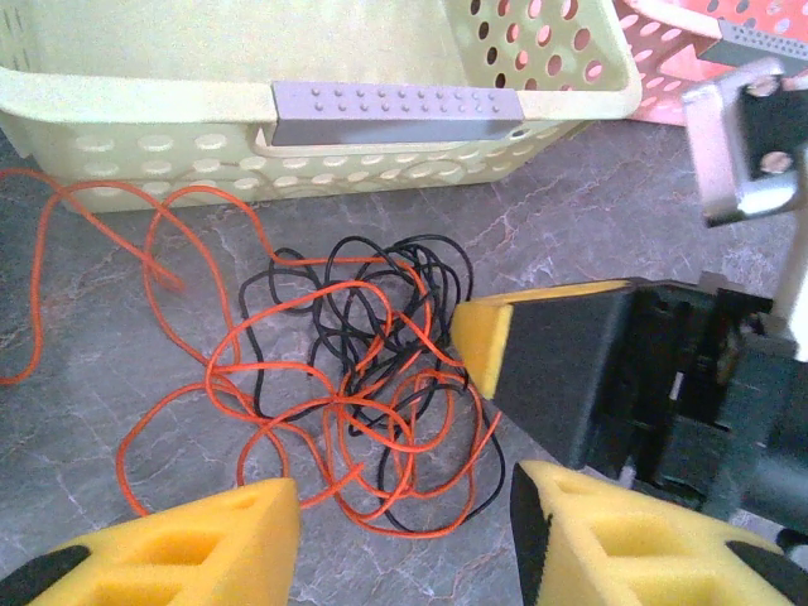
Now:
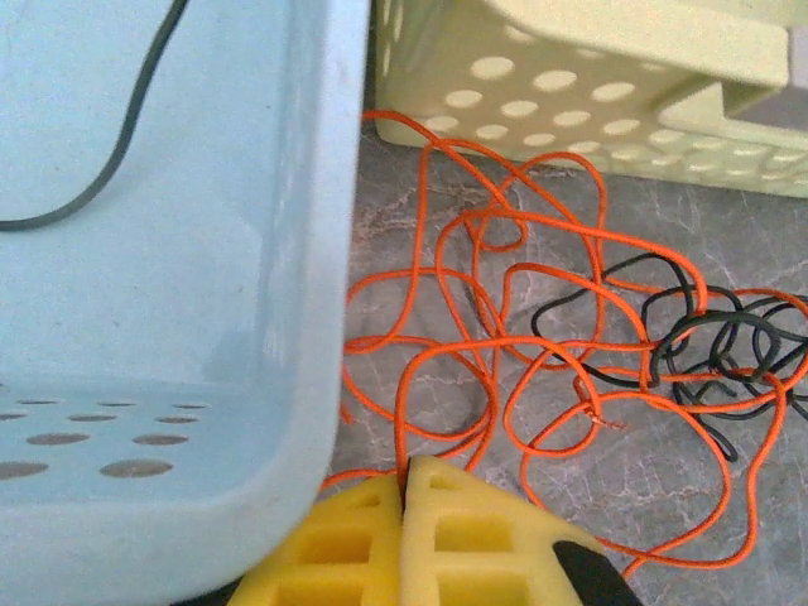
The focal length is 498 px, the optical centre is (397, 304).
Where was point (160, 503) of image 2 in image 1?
out of view
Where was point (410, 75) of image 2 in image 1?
[41, 158]
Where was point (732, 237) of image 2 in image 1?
[420, 225]
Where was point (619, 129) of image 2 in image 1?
[256, 164]
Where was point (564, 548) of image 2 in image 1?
on the gripper
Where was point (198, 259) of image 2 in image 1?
out of view
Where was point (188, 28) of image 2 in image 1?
out of view
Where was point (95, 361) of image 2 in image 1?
out of view
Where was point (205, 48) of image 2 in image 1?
out of view
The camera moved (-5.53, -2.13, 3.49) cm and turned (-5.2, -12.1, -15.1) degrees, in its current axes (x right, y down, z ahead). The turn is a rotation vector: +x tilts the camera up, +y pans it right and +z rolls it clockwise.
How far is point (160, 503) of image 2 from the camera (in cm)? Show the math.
In image 1: out of view, so can't triangulate
Depth ≈ 5.2 cm
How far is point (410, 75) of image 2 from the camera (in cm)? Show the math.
In image 1: (41, 158)
Lens distortion: small
With the camera's turn undone = (41, 158) rotated by (5.2, 12.1, 15.1) degrees = (220, 57)
Disparity in x = 220 - 410 = -190 px
Pixels from centre = 220 - 397 = -177 px
Depth = (focal length × move right - pixels from centre × move ahead) / disparity = (498 × (-5.53) - (-177) × 3.49) / (-190) = (-2753.94 - (-617.73)) / (-190) = -2136.21 / (-190) = 11.2 cm
